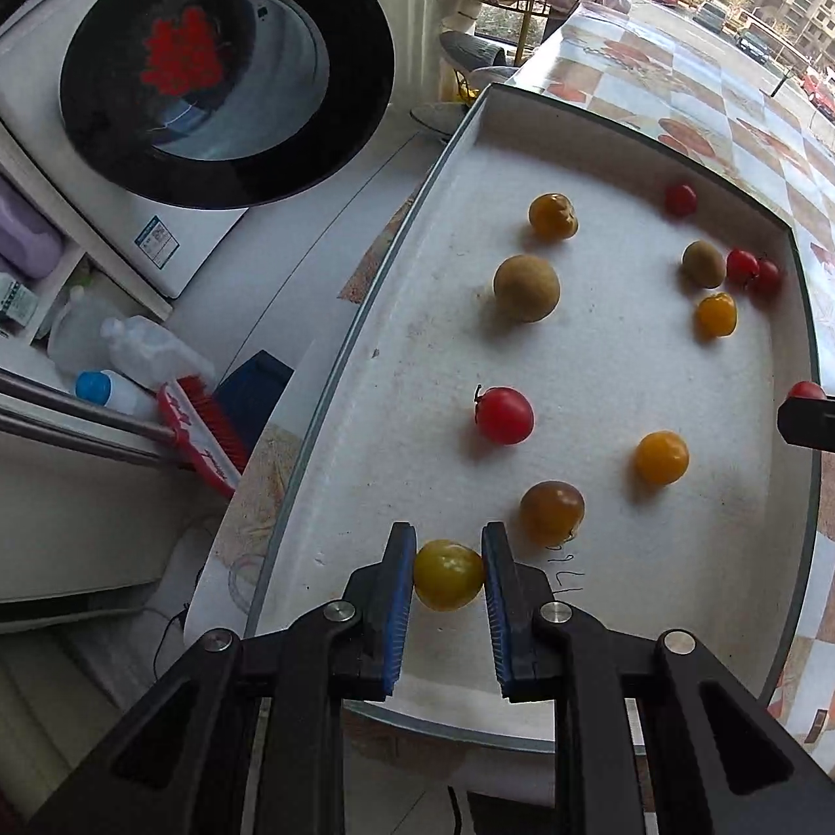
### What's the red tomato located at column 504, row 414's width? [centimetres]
approx. 2.2 cm

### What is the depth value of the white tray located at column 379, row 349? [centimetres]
approx. 15.9 cm

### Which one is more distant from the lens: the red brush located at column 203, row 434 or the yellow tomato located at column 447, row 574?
the red brush

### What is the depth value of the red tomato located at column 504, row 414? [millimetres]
approx. 138 mm

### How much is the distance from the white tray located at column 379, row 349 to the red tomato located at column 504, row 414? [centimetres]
approx. 5.8 cm

